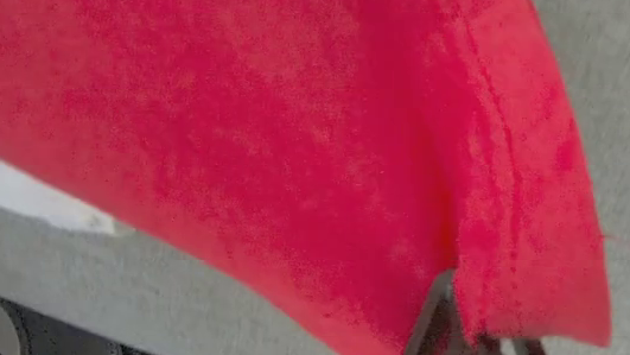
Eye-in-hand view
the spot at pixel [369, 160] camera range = 130 mm.
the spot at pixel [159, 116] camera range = 143 mm.
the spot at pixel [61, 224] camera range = 183 mm.
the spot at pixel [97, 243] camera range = 182 mm.
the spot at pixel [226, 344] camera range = 182 mm.
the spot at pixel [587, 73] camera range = 140 mm.
